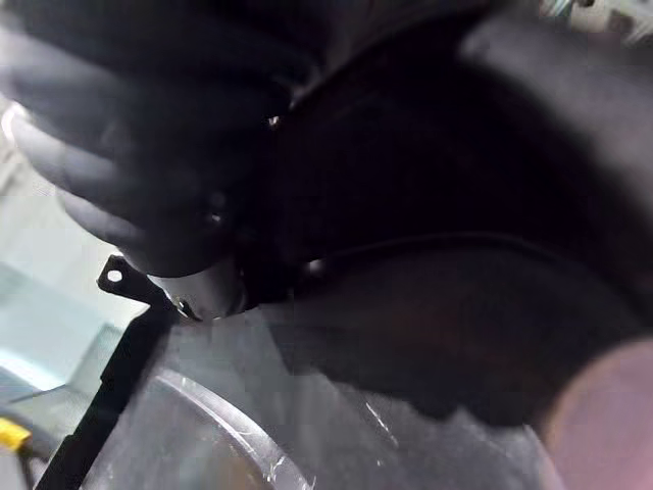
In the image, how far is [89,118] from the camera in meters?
0.07

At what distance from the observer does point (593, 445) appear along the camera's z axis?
0.441 ft

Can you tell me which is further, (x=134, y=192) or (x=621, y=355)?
(x=621, y=355)

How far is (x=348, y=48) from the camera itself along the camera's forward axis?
0.10 meters

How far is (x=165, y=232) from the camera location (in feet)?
0.26

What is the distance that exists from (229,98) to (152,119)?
0.068 ft

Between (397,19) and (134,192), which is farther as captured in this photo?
(397,19)

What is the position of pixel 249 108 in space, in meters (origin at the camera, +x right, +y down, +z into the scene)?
(-0.020, -0.043, 0.090)

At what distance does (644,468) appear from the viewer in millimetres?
125

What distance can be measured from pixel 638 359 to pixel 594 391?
2.6cm

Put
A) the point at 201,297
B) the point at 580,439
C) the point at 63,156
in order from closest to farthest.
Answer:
the point at 63,156 < the point at 201,297 < the point at 580,439

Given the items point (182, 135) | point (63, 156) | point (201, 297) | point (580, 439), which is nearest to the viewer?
point (63, 156)

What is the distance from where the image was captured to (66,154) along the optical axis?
2.47 inches

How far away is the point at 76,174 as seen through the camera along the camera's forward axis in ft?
0.21

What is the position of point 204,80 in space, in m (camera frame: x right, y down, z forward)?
(-0.029, -0.045, 0.080)

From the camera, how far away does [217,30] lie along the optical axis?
0.07 metres

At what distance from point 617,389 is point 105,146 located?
0.701 ft

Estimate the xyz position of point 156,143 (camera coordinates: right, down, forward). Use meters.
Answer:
(-0.044, -0.030, 0.084)

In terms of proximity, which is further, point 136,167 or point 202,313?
point 202,313

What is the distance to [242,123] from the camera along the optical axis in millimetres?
91

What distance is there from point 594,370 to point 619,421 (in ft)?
0.07

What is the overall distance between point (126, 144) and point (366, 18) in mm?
84

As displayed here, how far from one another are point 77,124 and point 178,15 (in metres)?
0.06
